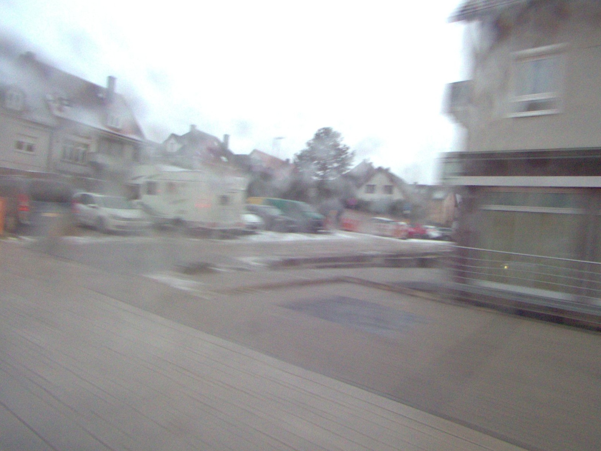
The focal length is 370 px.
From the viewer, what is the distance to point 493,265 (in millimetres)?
9090

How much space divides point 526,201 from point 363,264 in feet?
19.3

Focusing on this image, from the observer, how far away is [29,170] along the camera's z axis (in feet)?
105

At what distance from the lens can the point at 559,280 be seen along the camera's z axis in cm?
820

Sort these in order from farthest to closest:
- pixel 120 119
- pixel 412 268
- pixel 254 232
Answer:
1. pixel 120 119
2. pixel 254 232
3. pixel 412 268

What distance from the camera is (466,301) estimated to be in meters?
9.33

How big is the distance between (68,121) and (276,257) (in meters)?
32.8

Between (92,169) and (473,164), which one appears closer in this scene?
(473,164)

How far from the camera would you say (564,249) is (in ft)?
26.8

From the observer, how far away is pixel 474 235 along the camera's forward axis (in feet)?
30.6

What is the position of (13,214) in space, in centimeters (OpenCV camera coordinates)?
(-885, -33, 1206)

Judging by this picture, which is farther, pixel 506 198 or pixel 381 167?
pixel 381 167

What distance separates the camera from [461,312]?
24.4 ft

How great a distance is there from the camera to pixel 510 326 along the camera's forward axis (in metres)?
6.66

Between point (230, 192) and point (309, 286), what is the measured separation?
9.59 metres

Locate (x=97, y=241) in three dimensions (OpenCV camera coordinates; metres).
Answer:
(-6.49, 0.49, 12.34)

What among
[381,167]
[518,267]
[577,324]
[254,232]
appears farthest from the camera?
[381,167]

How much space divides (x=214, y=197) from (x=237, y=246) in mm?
2617

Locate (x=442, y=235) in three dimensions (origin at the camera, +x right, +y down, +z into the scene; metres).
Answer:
(15.32, 1.00, 39.06)

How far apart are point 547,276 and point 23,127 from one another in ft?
123

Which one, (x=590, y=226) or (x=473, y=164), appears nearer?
(x=590, y=226)

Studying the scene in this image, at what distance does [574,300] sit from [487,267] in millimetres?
1953

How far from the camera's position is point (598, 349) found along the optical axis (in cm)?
556
